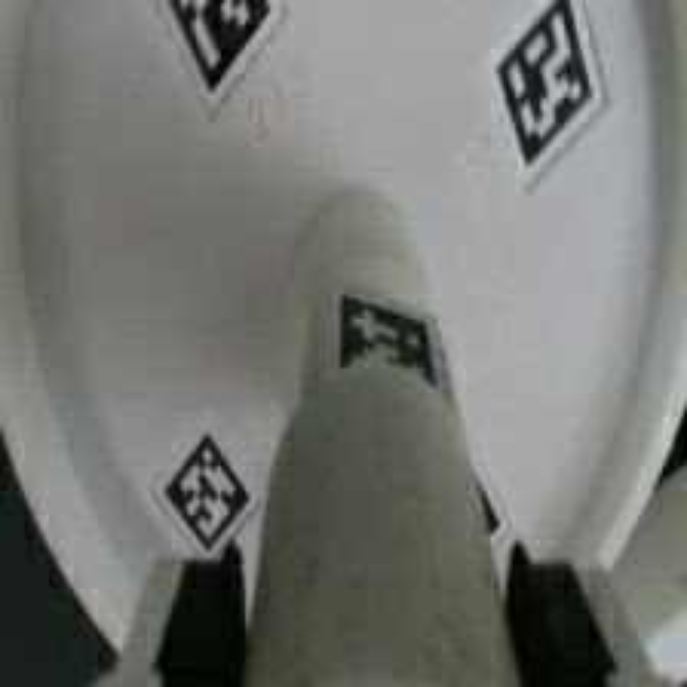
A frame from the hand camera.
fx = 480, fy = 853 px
| estimated depth of pixel 145,351 | 14.6 cm |
| sensor-to-pixel 240,338 distance | 14.8 cm |
| deeper object, pixel 624,44 vs pixel 65,486 | pixel 65,486 |
| pixel 599,130 observed depth | 13.6 cm |
| estimated depth of pixel 219,246 | 13.9 cm |
| pixel 240,338 / pixel 65,486 distance | 6.1 cm |
| range pixel 44,596 to pixel 219,246 | 10.4 cm |
| range pixel 624,44 to pixel 599,130 | 1.4 cm |
